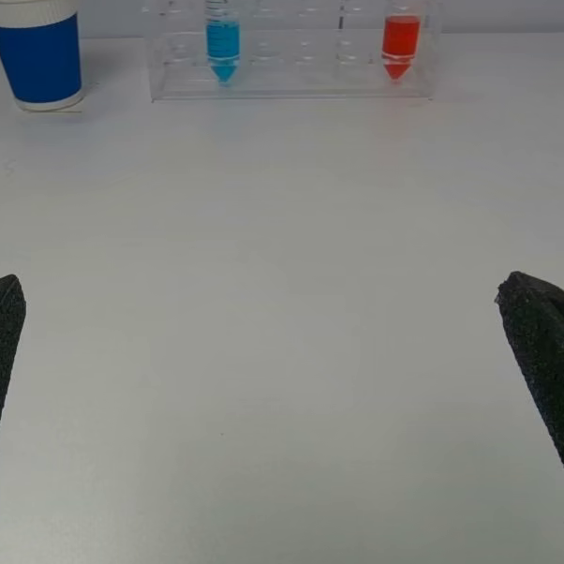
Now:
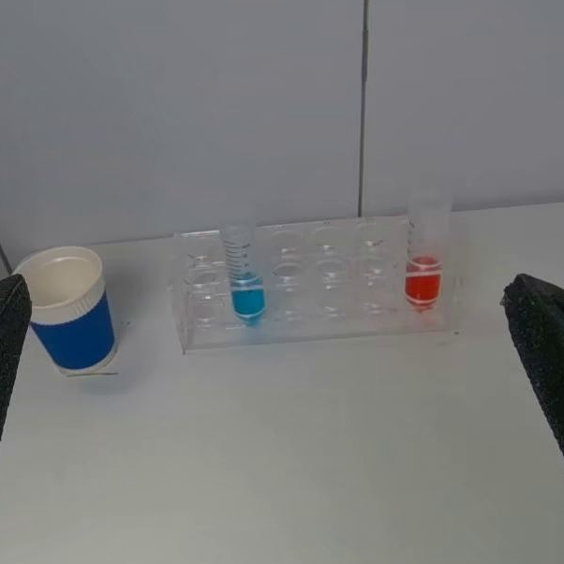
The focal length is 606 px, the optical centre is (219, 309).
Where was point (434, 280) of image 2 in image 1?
[412, 31]
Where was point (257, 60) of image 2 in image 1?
out of view
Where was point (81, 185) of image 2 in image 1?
out of view
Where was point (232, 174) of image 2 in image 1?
out of view
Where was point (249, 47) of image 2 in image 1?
out of view
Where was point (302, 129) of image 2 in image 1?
out of view
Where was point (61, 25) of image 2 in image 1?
out of view
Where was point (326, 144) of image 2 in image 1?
out of view
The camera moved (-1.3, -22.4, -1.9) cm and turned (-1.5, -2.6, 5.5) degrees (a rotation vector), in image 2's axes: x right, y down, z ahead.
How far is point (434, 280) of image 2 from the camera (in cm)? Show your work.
Match in image 1: (412, 31)
Lens distortion: small
Corrected for the turn = (412, 31) rotated by (1.5, 2.6, -5.5) degrees = (416, -12)
Shift in y = -12 - 280 = -292 px
Pixels from centre = -12 - 309 = -321 px
Depth = (focal length * move down - pixels from centre * move ahead) / shift = (606 * (-22.4) - (-321) * (-1.9)) / (-292) = (-13574.4 - 609.9) / (-292) = -14184.3 / (-292) = 48.6 cm
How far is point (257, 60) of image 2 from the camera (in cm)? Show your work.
Match in image 1: out of view, so can't triangulate
Depth: about 54.1 cm
